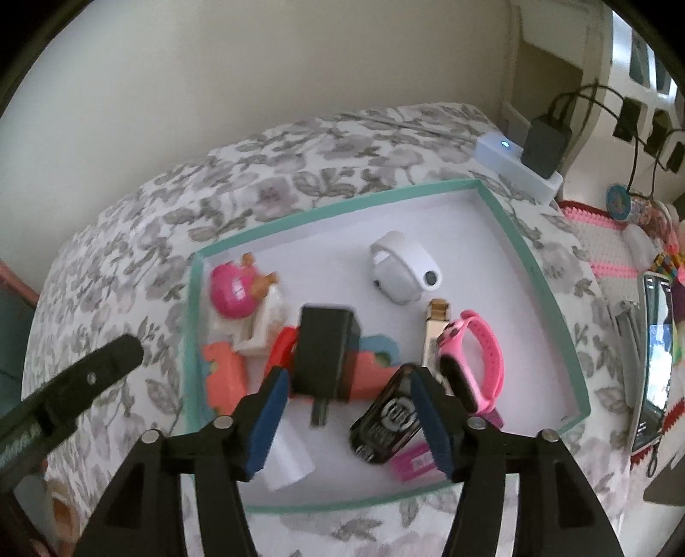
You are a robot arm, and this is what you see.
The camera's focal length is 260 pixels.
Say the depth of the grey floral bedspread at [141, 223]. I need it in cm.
The camera is 33.4 cm from the grey floral bedspread at [141, 223].
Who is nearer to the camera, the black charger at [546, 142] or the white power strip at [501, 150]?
Should be the black charger.
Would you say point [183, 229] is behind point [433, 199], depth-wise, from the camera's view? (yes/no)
yes
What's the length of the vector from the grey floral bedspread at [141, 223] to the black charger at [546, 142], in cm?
It's about 57.9 cm.
